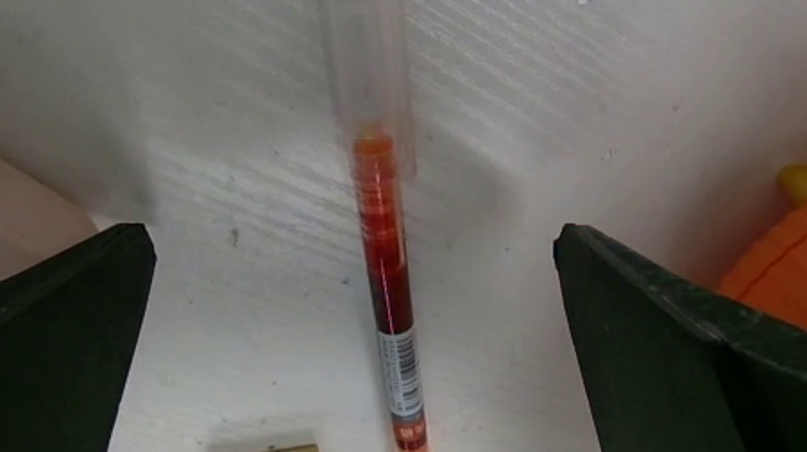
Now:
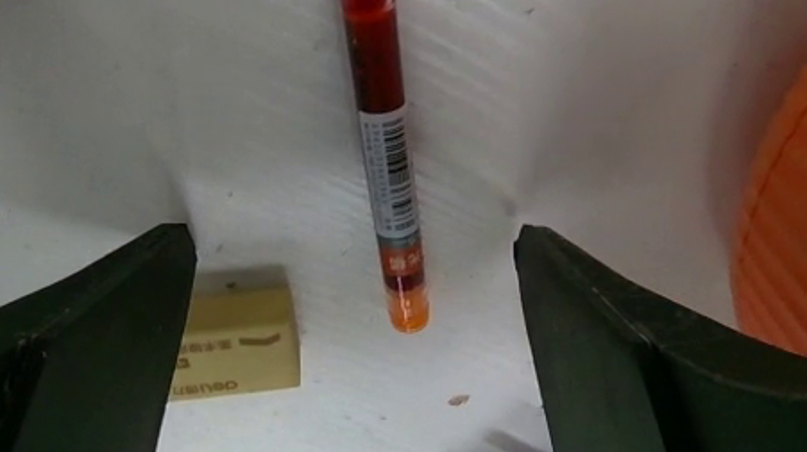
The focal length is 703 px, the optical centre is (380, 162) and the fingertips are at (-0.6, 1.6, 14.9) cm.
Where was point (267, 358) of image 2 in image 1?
out of view
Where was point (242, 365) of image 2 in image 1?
out of view
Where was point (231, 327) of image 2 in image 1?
out of view
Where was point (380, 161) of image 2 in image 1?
[394, 365]
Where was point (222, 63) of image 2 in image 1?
[272, 297]
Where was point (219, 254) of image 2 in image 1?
[263, 426]
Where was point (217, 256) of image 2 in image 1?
[261, 427]
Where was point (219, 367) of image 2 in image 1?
out of view
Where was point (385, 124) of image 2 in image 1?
[399, 340]
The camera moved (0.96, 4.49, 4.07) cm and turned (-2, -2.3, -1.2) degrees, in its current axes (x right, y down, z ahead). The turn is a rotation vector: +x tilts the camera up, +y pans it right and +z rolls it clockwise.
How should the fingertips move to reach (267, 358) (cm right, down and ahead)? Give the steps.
Match in image 1: out of view, so can't triangulate
Estimated depth ≈ 15.4 cm
Right of the camera = (x - centre x) · depth / focal length = (267 - 380) · 15.4 / 703 = -2.5 cm
Down from the camera = (y - centre y) · depth / focal length = (358 - 162) · 15.4 / 703 = 4.3 cm
From the fingertips = (right, down, depth) - fingertips = (-2.5, 4.3, 15.4) - (-0.6, 1.6, 14.9) = (-1.9, 2.7, 0.5) cm
If I closed now, would that point be between the fingertips? no
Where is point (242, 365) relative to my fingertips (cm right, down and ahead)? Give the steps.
Match in image 1: out of view, so can't triangulate
Estimated depth ≈ 15.5 cm
Right of the camera = (x - centre x) · depth / focal length = (242 - 380) · 15.5 / 703 = -3.0 cm
Down from the camera = (y - centre y) · depth / focal length = (365 - 162) · 15.5 / 703 = 4.5 cm
From the fingertips = (right, down, depth) - fingertips = (-3.0, 4.5, 15.5) - (-0.6, 1.6, 14.9) = (-2.4, 2.9, 0.6) cm
If I closed now, would that point be between the fingertips? no
